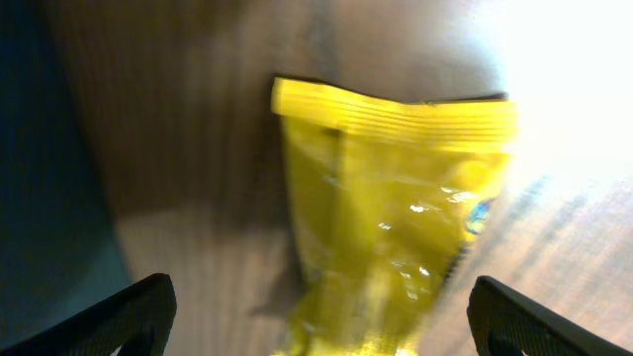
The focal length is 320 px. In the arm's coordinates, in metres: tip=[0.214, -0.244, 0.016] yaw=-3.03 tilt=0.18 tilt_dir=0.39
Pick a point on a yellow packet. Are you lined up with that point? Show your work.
Yellow packet: at (397, 164)
Where the gripper would land: (325, 251)
Gap right in the image ≈ 0.020 m
Gap up in the image ≈ 0.034 m
Image right, in the arm's axes = (cos(yaw), sin(yaw)) = (cos(-3.03), sin(-3.03)) = (-0.994, -0.111)
Image up, in the arm's axes = (-sin(yaw), cos(yaw)) = (0.111, -0.994)
Move = gap right × image right + gap up × image up = 0.020 × (-0.994, -0.111) + 0.034 × (0.111, -0.994) = (-0.016, -0.036) m
New position = tip + move = (0.214, -0.244) + (-0.016, -0.036) = (0.198, -0.280) m
Length of the move = √((-0.016)² + (-0.036)²) = 0.039 m
Lined up (within 0.02 m)? 0.039 ≥ 0.02, so no
